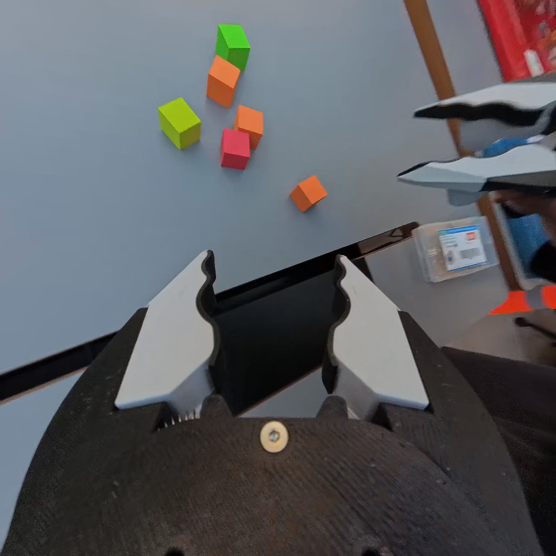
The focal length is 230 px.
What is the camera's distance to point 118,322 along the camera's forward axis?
0.647 feet

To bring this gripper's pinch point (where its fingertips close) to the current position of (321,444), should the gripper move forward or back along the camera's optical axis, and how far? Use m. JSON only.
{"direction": "back", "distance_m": 0.104}

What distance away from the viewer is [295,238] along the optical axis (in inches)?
10.54

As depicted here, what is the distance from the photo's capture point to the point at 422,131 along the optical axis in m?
0.373

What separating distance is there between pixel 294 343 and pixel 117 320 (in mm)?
166

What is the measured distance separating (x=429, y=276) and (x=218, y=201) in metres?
0.294

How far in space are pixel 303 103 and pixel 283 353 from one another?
1.003 feet

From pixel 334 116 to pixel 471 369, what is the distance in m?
0.355

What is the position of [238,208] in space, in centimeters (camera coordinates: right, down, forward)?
(-4.2, -7.4, 24.7)

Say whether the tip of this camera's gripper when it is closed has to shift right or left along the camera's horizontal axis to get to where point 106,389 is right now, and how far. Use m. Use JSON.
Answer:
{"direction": "left", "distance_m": 0.046}

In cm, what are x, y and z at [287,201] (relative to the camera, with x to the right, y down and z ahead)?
(1.2, -8.8, 27.0)

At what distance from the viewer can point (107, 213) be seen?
20.3 centimetres

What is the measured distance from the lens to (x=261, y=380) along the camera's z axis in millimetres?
234

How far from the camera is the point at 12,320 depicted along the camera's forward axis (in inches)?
6.83

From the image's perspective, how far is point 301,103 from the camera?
29.3cm

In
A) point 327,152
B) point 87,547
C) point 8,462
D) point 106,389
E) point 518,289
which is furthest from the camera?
point 518,289

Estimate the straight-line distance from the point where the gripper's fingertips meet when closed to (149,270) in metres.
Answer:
0.130

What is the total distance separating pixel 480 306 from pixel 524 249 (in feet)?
0.424

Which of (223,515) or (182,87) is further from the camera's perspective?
(182,87)

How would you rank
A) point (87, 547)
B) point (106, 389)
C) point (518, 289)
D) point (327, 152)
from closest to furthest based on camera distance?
1. point (87, 547)
2. point (106, 389)
3. point (327, 152)
4. point (518, 289)

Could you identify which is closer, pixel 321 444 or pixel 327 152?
pixel 321 444

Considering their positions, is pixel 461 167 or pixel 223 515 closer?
pixel 223 515

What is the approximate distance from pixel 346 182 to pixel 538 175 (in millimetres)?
176

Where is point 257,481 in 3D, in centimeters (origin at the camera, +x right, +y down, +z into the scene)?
(-0.4, 3.8, 4.4)

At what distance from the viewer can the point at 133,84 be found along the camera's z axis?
0.730 ft

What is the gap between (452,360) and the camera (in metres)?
0.284

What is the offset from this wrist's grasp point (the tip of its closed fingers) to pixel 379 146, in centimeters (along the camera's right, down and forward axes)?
(14.5, -17.3, 18.1)
